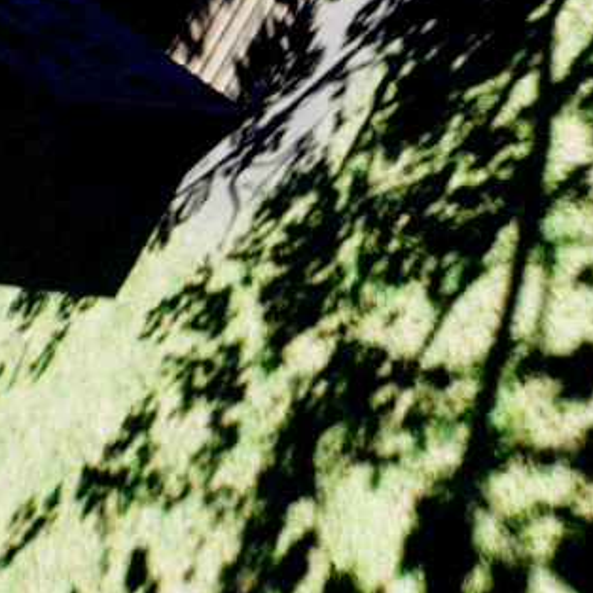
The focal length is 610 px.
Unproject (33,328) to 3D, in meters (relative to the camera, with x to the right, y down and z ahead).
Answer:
(-4.53, 0.43, 12.06)

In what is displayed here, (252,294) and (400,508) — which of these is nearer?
(400,508)

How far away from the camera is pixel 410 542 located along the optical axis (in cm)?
494

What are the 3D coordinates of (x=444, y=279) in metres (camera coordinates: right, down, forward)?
(1.38, -0.16, 5.51)

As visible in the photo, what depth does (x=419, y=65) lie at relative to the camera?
683cm

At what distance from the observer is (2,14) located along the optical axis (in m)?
10.9

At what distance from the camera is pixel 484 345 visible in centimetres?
497

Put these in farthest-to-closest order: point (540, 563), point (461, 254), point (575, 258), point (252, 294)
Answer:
point (252, 294) → point (461, 254) → point (575, 258) → point (540, 563)

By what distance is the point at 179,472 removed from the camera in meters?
7.38

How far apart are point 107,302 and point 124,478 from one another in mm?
3175

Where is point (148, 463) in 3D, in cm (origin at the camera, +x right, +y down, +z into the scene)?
(-160, 183, 787)

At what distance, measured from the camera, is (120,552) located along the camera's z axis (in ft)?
25.1

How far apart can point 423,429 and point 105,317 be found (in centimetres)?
642

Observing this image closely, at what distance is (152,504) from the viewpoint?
7.52 m

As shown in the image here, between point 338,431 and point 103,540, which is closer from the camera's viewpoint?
point 338,431

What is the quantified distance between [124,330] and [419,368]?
5.45 m

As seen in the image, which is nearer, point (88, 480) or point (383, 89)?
point (383, 89)

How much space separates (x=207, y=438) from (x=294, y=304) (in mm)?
1704

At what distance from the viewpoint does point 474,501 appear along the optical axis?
4637 mm

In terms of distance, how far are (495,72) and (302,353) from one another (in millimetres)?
3586

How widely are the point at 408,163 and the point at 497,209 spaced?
141 cm

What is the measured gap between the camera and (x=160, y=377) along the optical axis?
27.5 ft

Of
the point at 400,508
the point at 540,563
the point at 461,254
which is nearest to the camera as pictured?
the point at 540,563
